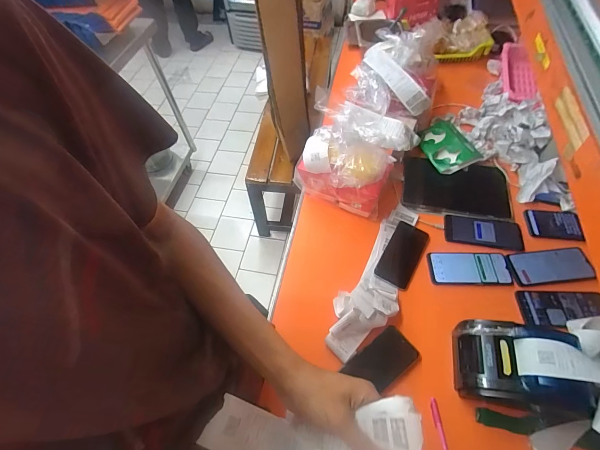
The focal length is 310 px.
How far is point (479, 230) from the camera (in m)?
0.705
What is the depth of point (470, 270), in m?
0.663
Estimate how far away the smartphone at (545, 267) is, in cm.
65.5
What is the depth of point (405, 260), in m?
0.694
